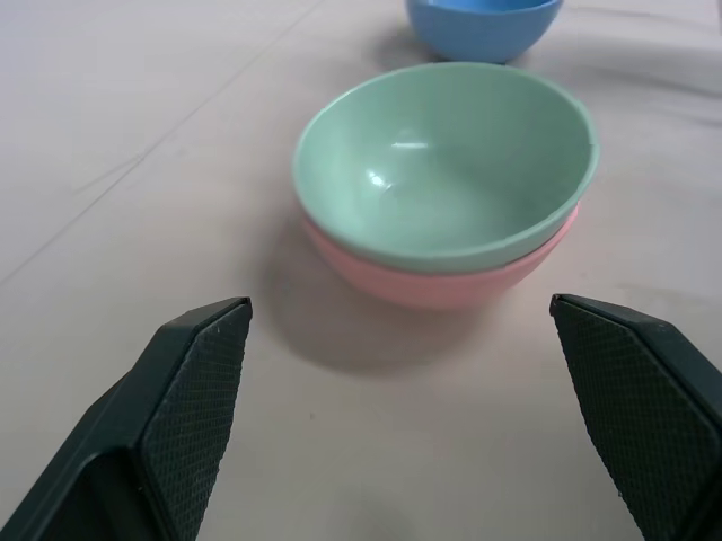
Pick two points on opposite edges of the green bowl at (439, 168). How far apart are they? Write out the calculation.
Physical span: about 13.2 cm
Opposite edges: (293, 168), (595, 168)
Span in the image = 595 - 293 = 302 px
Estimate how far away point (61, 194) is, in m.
0.305
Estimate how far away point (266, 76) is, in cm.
37.9
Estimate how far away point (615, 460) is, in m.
0.078
